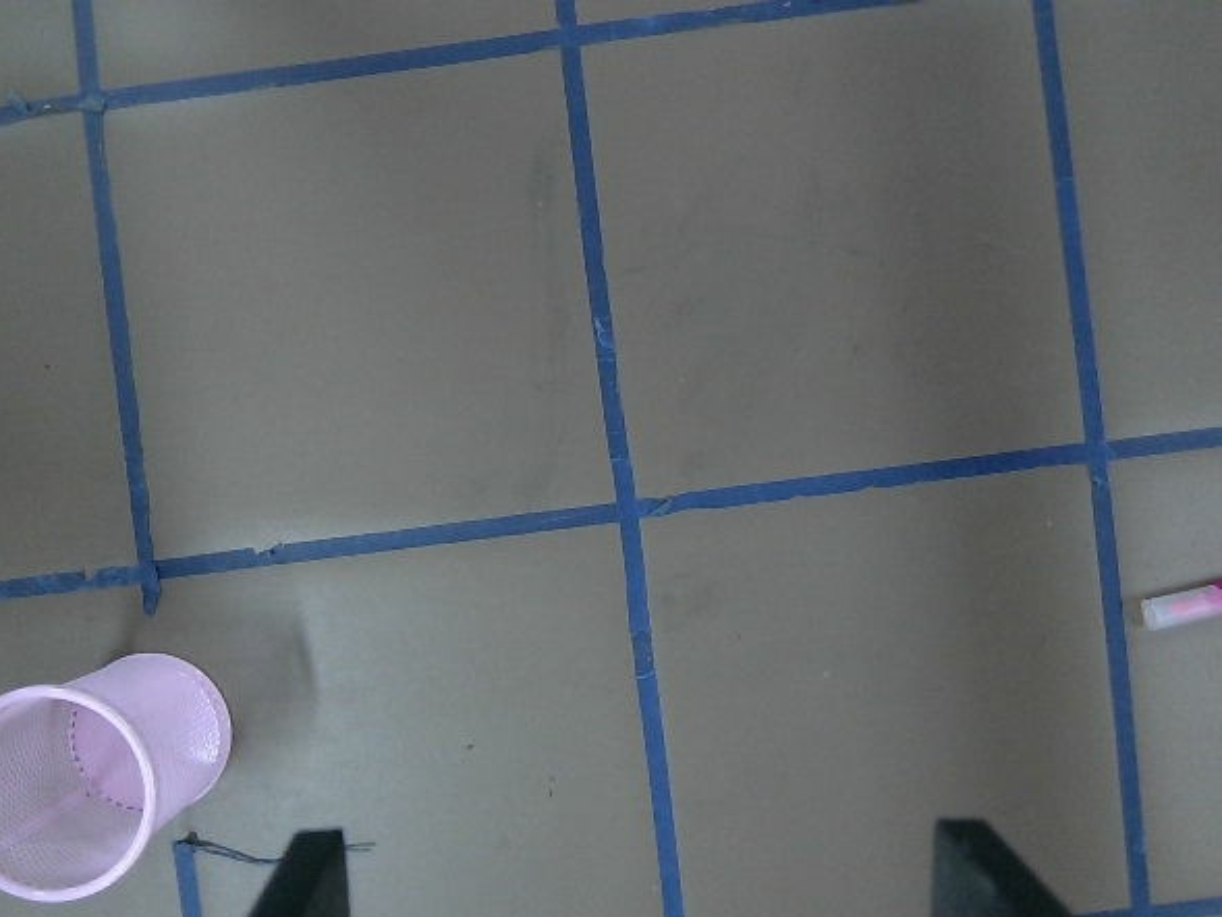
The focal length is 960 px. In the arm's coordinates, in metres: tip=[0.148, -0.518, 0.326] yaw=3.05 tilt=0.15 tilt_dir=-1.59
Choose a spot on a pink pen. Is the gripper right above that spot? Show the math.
Pink pen: at (1177, 613)
Spot straight below the gripper: (597, 635)
Error right in the image ≈ 0.292 m
Error up in the image ≈ 0.004 m
Image right, in the arm's axes = (cos(yaw), sin(yaw)) = (cos(3.05), sin(3.05)) = (-0.996, 0.091)
Image up, in the arm's axes = (-sin(yaw), cos(yaw)) = (-0.091, -0.996)
Move = error right × image right + error up × image up = 0.292 × (-0.996, 0.091) + 0.004 × (-0.091, -0.996) = (-0.291, 0.023) m
Goal = tip + move = (0.148, -0.518) + (-0.291, 0.023) = (-0.143, -0.495) m
Distance to move = √((-0.291)² + 0.023²) = 0.292 m
Lined up (within 0.02 m)? 0.292 ≥ 0.02, so no
